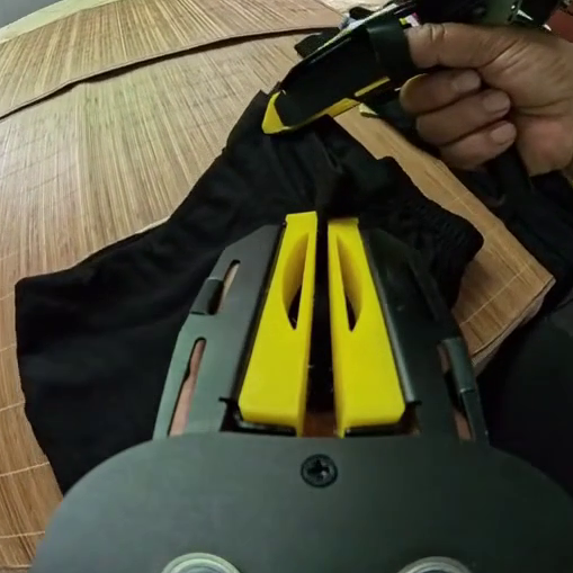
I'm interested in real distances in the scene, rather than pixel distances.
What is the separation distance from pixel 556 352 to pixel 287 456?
45.8 cm

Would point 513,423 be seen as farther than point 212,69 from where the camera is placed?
No

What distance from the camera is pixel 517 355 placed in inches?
14.31

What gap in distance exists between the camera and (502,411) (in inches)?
13.94

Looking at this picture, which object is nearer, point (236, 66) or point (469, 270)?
point (469, 270)

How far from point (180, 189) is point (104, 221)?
0.419 ft

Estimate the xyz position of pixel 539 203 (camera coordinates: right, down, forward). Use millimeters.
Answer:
(449, -129, 434)

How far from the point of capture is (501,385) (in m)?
0.368

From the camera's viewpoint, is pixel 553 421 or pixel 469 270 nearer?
pixel 553 421

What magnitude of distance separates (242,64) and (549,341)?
31.88 inches

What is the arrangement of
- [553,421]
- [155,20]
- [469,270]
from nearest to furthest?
[553,421] → [469,270] → [155,20]

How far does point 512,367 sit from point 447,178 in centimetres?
33.0

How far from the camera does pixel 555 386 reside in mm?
310

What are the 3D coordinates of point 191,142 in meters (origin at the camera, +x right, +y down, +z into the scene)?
(-0.171, -0.243, 0.502)

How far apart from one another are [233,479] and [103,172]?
0.559m

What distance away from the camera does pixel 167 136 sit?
0.508 metres

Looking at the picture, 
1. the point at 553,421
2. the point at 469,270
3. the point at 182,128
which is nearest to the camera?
the point at 553,421

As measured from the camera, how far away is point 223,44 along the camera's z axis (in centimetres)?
65.3

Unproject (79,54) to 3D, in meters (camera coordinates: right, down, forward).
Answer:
(-0.626, -0.616, 0.641)

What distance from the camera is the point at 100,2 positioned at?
85.0cm

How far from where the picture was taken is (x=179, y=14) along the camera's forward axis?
75.3cm

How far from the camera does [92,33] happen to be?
0.705m

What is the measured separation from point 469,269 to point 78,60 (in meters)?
1.055
